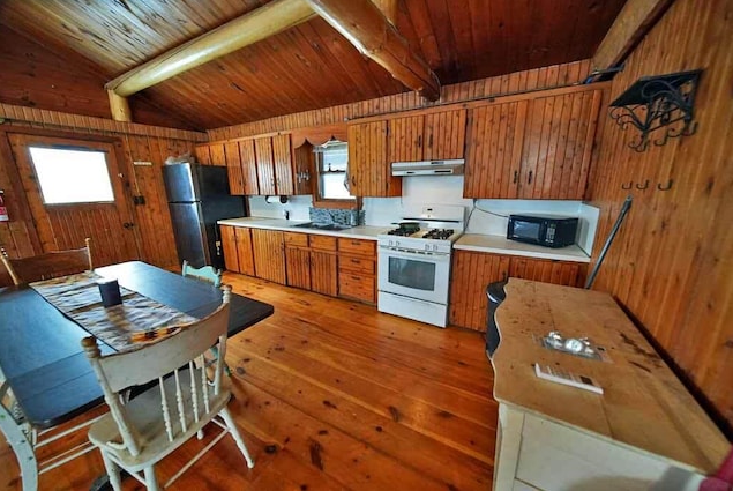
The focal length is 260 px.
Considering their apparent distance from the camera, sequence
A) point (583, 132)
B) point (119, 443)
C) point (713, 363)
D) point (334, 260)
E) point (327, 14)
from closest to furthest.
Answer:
point (713, 363)
point (119, 443)
point (327, 14)
point (583, 132)
point (334, 260)

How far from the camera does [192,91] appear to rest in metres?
3.67

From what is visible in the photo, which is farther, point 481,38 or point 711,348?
point 481,38

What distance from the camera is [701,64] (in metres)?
0.97

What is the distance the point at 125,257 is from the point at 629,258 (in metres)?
5.82

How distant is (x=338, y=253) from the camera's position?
326 centimetres

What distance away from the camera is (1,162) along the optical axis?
3004 mm

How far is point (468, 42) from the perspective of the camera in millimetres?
2179

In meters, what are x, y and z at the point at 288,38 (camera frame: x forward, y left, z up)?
(2.55, 0.77, 2.03)

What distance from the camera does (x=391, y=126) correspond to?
2837mm

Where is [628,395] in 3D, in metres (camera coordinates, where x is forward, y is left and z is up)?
(0.81, -0.81, -0.46)

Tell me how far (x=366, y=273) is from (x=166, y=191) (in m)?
3.77

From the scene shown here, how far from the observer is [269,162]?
3914 millimetres

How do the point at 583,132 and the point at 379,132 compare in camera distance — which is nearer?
the point at 583,132

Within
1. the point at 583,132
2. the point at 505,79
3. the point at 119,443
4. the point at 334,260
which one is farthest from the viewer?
the point at 334,260

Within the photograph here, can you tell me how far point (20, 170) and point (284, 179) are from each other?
305cm

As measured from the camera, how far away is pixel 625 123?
1.59 m

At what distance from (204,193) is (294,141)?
1759 millimetres

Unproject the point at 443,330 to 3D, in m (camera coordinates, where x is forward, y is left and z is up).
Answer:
(2.64, -0.78, -0.86)

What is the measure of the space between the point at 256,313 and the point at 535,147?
2.55 metres

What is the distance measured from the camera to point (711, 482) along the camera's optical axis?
0.57m

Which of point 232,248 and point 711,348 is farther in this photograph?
point 232,248

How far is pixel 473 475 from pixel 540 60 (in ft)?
10.1
